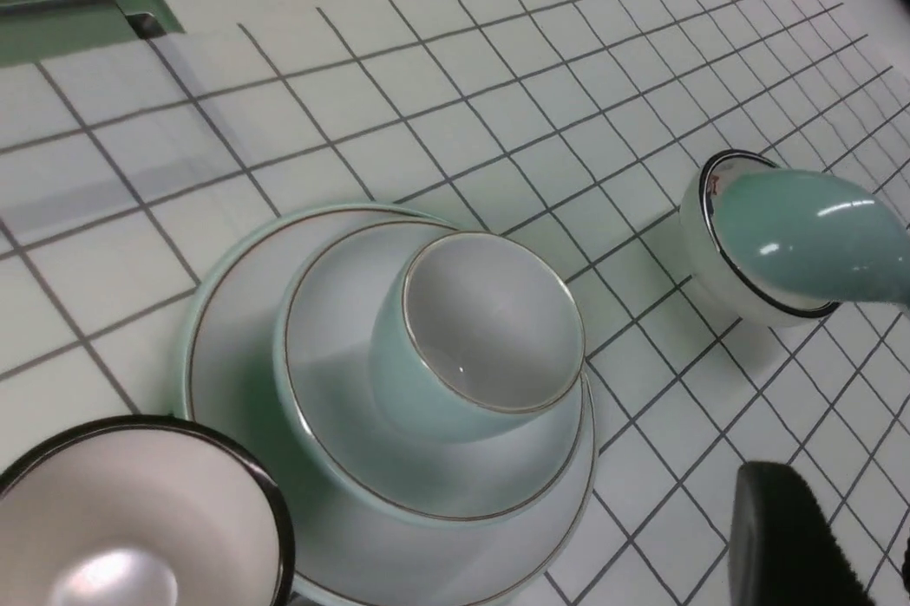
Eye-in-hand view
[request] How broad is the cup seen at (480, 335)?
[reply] I'd estimate 3.0in.
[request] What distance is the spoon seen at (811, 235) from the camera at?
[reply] 8.6in, roughly.
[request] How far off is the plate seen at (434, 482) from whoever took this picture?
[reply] 12.2in.
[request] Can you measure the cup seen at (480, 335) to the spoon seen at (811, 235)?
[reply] 5.8in
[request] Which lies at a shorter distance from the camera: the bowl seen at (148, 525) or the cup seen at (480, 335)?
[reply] The bowl, I think.
